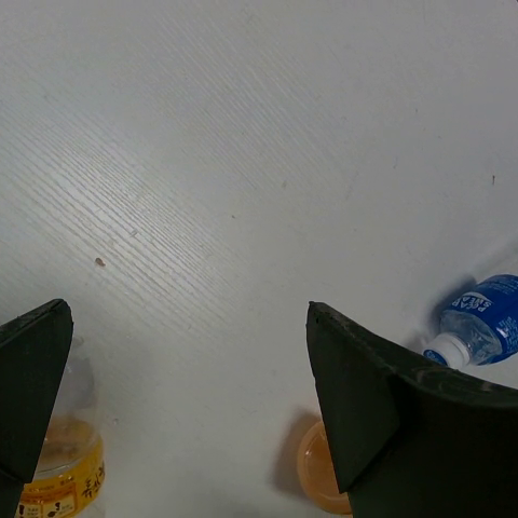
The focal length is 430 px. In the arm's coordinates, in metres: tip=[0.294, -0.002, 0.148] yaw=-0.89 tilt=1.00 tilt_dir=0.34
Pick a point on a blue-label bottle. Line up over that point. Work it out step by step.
Blue-label bottle: at (498, 319)
Going straight down, the gripper lands at: (100, 294)
Offset right in the image ≈ 0.316 m
Offset up in the image ≈ -0.026 m
Image right, in the arm's axes = (cos(yaw), sin(yaw)) = (cos(-0.89), sin(-0.89)) = (0.629, -0.777)
Image up, in the arm's axes = (-sin(yaw), cos(yaw)) = (0.777, 0.629)
Move = offset right · image right + offset up · image up = 0.316 · (0.629, -0.777) + (-0.026) · (0.777, 0.629) = (0.179, -0.262) m
New position = tip + move = (0.294, -0.002) + (0.179, -0.262) = (0.473, -0.264) m
Distance to move = √(0.179² + (-0.262)²) = 0.317 m
Lined up before moving (within 0.02 m)? 0.317 ≥ 0.02, so no
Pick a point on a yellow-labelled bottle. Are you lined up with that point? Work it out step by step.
Yellow-labelled bottle: at (65, 475)
Going straight down, the gripper lands at: (100, 294)
Offset right in the image ≈ -0.029 m
Offset up in the image ≈ -0.088 m
Image right, in the arm's axes = (cos(yaw), sin(yaw)) = (cos(-0.89), sin(-0.89)) = (0.629, -0.777)
Image up, in the arm's axes = (-sin(yaw), cos(yaw)) = (0.777, 0.629)
Move = offset right · image right + offset up · image up = -0.029 · (0.629, -0.777) + (-0.088) · (0.777, 0.629) = (-0.087, -0.033) m
New position = tip + move = (0.294, -0.002) + (-0.087, -0.033) = (0.207, -0.035) m
Distance to move = √((-0.087)² + (-0.033)²) = 0.093 m
Lined up (within 0.02 m)? 0.093 ≥ 0.02, so no
